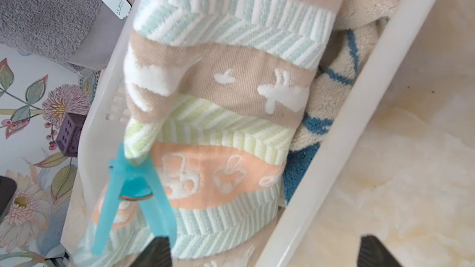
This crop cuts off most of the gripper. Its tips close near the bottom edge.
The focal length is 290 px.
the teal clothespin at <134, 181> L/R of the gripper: left
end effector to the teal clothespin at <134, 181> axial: 3.6 centimetres
